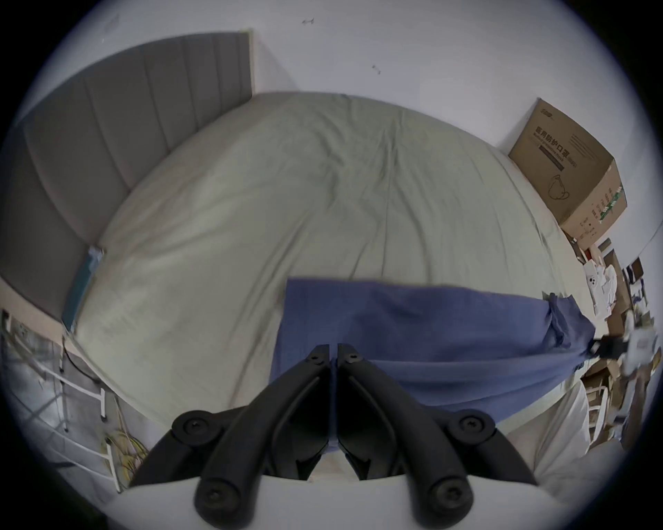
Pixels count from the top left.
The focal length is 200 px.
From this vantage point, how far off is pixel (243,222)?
23.9 centimetres
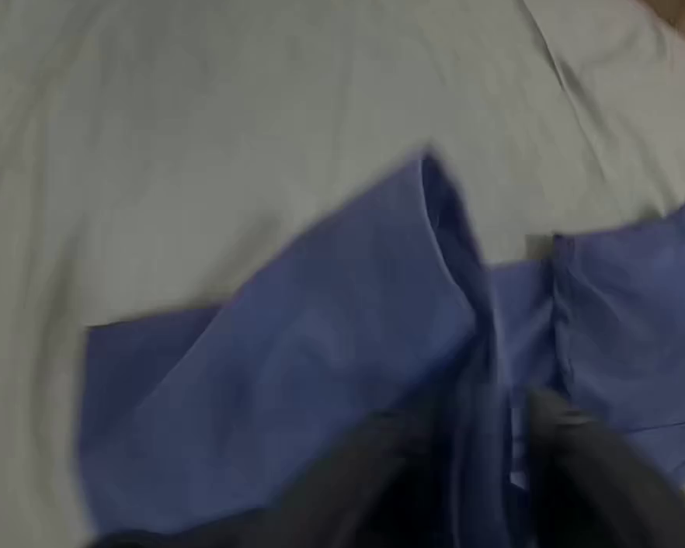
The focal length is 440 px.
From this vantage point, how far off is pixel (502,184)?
29.8 centimetres
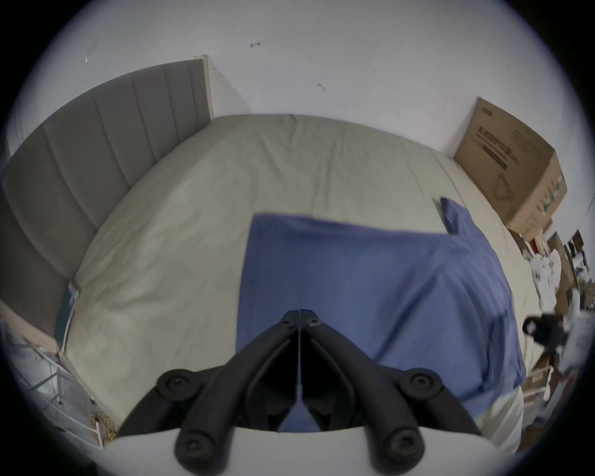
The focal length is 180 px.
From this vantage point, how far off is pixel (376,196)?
37.1 centimetres
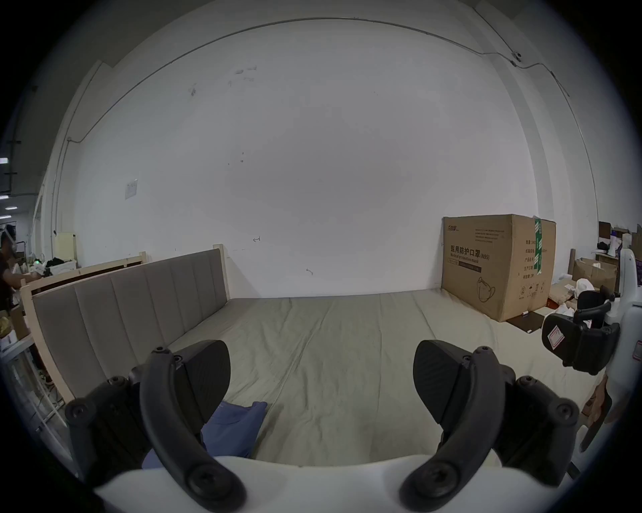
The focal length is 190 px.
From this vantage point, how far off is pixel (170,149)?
108.4 centimetres
